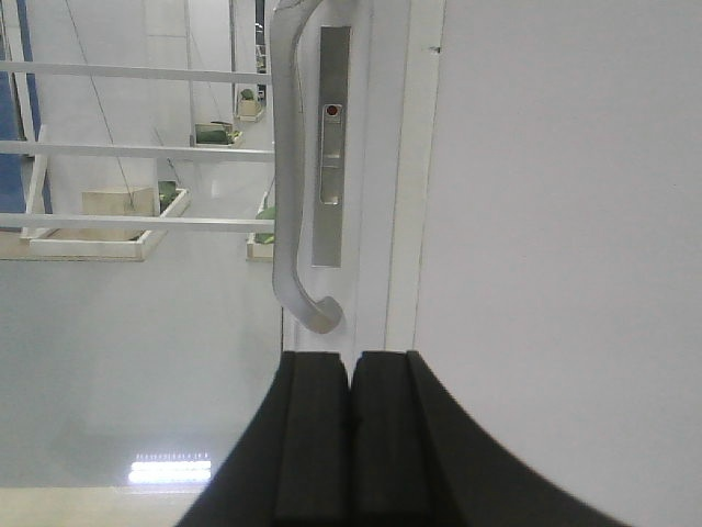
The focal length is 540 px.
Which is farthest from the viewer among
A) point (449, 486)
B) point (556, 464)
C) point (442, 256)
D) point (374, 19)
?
point (556, 464)

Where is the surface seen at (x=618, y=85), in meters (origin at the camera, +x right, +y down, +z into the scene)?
(0.240, -0.144, 0.490)

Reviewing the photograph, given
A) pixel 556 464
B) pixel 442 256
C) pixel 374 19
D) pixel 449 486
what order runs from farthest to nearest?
1. pixel 556 464
2. pixel 442 256
3. pixel 374 19
4. pixel 449 486

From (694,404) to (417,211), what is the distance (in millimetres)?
389

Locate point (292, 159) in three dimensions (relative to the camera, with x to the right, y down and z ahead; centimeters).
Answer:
(-4.6, -6.9, 43.4)

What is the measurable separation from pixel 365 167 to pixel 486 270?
161 millimetres

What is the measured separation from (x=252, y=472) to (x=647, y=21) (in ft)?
1.741

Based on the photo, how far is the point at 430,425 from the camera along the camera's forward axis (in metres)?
0.087

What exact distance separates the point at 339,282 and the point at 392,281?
5.3 centimetres

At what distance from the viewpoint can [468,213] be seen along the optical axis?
519 mm

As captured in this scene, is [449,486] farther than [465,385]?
No

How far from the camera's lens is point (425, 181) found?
0.499 metres

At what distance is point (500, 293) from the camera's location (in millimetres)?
552

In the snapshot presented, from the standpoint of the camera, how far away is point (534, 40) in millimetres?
477

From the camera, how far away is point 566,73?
48.6 cm

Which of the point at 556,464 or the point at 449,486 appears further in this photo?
the point at 556,464

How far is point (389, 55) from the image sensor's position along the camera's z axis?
0.467m

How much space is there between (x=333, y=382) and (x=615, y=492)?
680mm

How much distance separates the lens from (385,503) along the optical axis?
0.076 metres

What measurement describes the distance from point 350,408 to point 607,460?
64.9 centimetres

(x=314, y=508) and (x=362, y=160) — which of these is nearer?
(x=314, y=508)

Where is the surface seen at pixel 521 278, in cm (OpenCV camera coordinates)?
(17.3, 3.3, 54.8)

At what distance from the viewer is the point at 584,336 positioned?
580 mm
